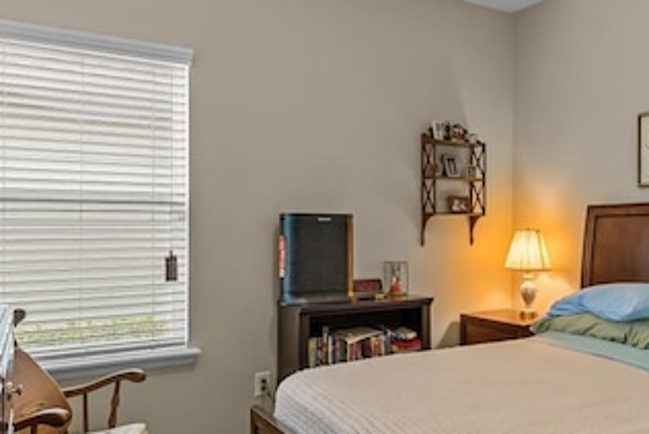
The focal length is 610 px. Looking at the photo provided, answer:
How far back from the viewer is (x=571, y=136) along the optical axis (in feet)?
12.6

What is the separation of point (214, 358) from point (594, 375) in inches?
80.4

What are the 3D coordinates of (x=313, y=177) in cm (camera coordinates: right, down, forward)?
(-4, -23, 373)

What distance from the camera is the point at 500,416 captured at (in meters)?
1.84

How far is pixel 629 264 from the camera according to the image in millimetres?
3261

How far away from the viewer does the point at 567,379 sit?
223 cm

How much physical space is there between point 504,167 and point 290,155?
65.7 inches

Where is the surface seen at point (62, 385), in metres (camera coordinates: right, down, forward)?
(-1.21, 0.81, 3.19)

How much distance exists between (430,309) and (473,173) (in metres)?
1.05

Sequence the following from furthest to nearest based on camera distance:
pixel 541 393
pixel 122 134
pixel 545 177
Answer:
pixel 545 177 > pixel 122 134 > pixel 541 393

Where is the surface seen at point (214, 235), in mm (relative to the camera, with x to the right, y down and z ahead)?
(-563, 103, 3479)

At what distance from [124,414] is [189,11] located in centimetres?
211

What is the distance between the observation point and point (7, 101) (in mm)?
3134

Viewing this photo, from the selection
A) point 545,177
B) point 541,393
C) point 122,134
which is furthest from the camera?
point 545,177

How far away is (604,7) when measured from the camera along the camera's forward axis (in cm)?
361

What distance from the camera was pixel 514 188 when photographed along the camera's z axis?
437 cm

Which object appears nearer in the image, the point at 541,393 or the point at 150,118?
the point at 541,393

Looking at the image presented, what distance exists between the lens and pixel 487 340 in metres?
3.80

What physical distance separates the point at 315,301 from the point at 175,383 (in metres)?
0.83

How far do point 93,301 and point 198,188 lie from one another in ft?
2.46

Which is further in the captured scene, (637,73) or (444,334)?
(444,334)

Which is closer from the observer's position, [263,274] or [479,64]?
[263,274]

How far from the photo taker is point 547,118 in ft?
13.4
